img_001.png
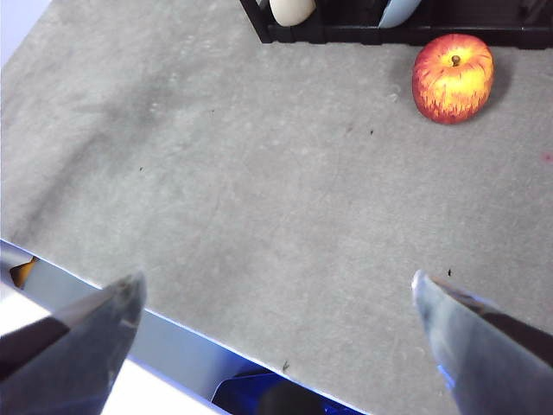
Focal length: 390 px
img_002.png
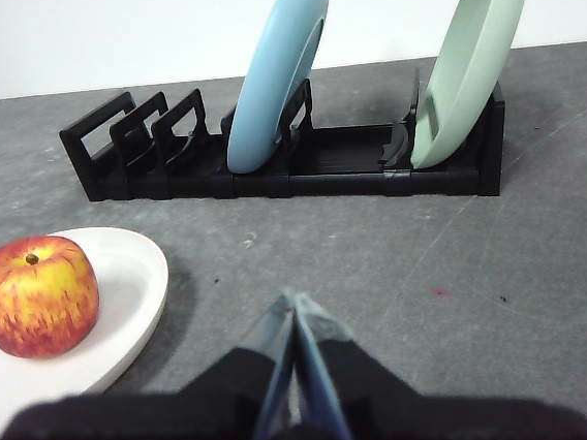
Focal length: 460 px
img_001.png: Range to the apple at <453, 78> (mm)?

Approx. 337mm

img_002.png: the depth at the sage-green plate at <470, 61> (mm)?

Approx. 304mm

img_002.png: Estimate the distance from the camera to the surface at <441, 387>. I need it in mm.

Approx. 248mm

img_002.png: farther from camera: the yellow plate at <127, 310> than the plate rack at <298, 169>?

No

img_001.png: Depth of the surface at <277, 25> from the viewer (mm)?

Approx. 508mm

